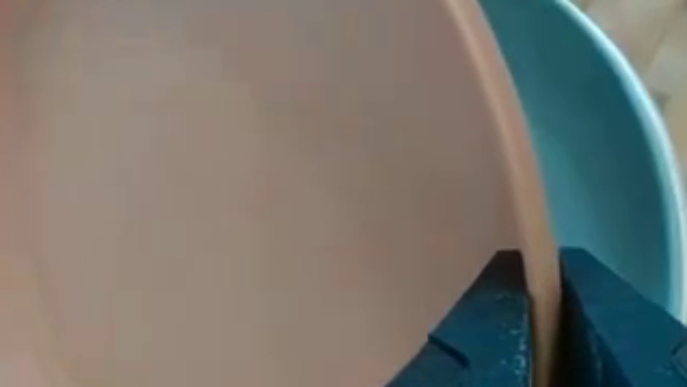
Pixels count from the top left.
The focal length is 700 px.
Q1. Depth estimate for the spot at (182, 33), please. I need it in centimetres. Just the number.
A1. 15.7

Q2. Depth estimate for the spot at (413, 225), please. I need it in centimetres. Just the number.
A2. 12.2

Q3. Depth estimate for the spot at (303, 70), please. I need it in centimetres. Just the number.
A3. 13.4

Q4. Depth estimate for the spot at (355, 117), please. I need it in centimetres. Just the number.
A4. 12.6

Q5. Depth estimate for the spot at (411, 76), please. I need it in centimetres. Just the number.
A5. 11.2

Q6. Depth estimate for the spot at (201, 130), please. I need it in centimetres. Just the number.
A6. 16.0

